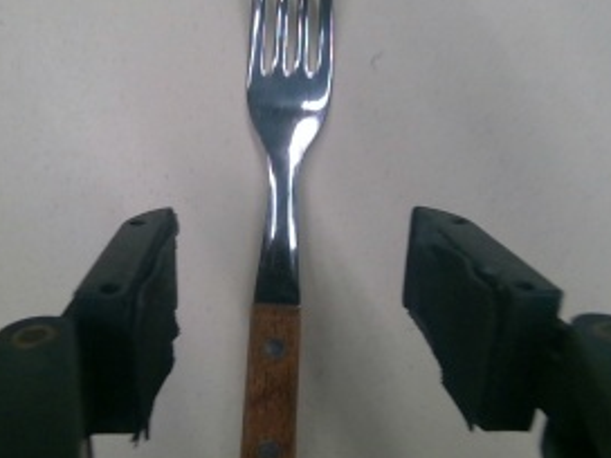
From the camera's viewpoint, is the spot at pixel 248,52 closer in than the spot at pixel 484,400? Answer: No.
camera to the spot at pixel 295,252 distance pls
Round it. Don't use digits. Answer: Fourteen centimetres.
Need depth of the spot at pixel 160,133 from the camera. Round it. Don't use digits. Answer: Fourteen centimetres.
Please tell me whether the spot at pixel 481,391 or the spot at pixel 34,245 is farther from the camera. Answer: The spot at pixel 34,245.
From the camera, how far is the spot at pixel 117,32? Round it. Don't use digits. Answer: Fourteen centimetres.
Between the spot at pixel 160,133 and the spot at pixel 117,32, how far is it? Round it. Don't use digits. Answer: Three centimetres.
